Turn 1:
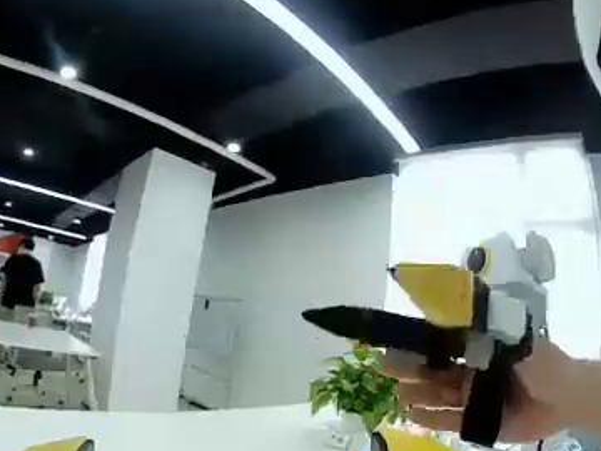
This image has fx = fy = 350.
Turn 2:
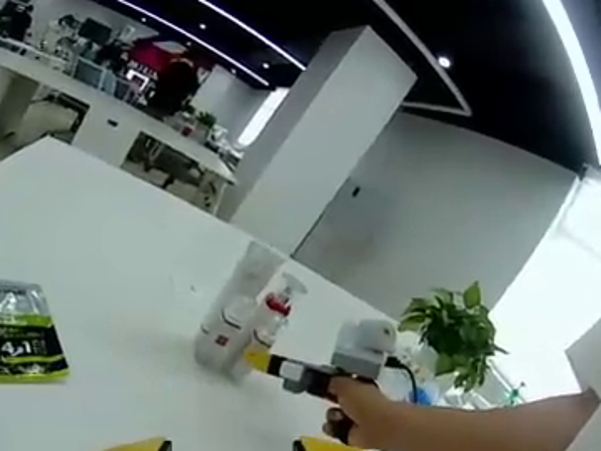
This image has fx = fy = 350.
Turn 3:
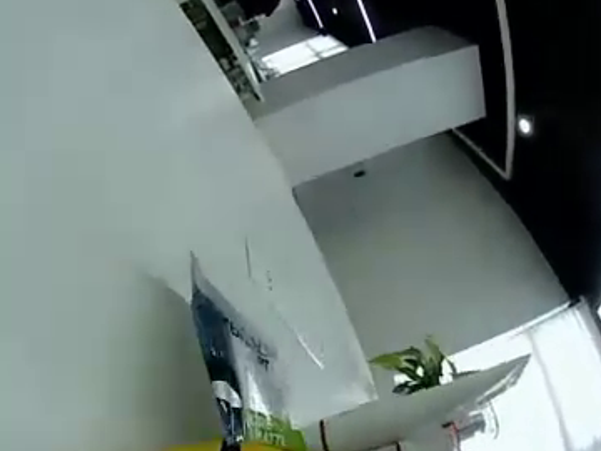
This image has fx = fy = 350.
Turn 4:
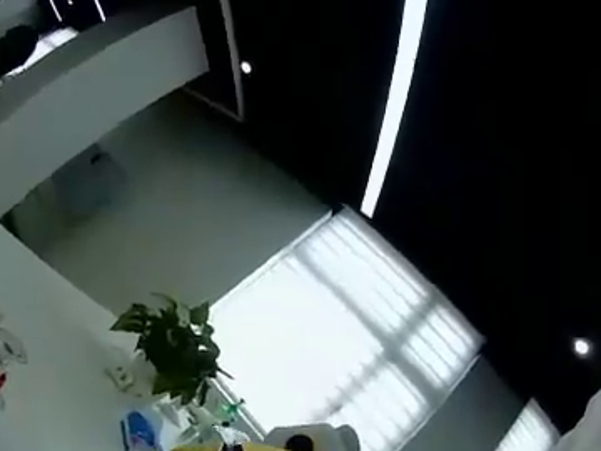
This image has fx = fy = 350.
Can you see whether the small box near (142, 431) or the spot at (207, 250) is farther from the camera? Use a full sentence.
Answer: Out of the small box near (142, 431) and the spot at (207, 250), the one further from the camera is the spot at (207, 250).
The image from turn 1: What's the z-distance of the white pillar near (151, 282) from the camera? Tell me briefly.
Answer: The depth of the white pillar near (151, 282) is 2.71 m.
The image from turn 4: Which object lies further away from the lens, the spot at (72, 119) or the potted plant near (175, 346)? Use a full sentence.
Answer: Of the spot at (72, 119) and the potted plant near (175, 346), the more remote from the camera is the spot at (72, 119).
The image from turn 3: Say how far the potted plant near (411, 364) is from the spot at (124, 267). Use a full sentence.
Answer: From the potted plant near (411, 364) to the spot at (124, 267) it is 1.05 m.
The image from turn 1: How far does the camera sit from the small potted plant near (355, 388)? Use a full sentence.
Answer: The small potted plant near (355, 388) appears at a camera distance of 1.06 m.
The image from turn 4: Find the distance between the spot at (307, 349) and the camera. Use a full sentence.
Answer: From where the picture was taken, the spot at (307, 349) is about 2.45 m away.
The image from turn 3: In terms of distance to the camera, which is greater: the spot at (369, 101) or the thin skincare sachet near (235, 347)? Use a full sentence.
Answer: Comparing the spot at (369, 101) with the thin skincare sachet near (235, 347), the object at greater depth is the spot at (369, 101).
